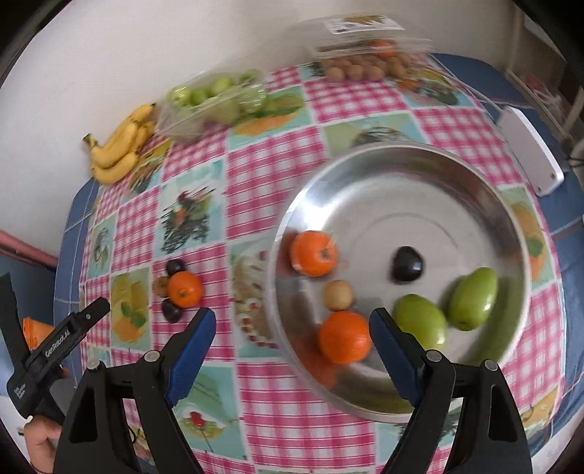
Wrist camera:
Input: is the surface at 193,147 behind the steel bowl at 420,175 depth-wise
Format: JSON
Output: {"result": true}
Input: Compute the depth of the surface at 250,130 in camera coordinates. In millimetres, please. Format: JSON
Output: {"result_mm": 272}
Input: Is the surface at 302,325 less than 300 millimetres out from the lens? Format: JSON
Output: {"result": true}
Input: I need the actual distance from the surface at 193,147 to the steel bowl at 420,175, not the on-screen one. In millimetres, please. Format: JSON
Output: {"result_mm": 314}
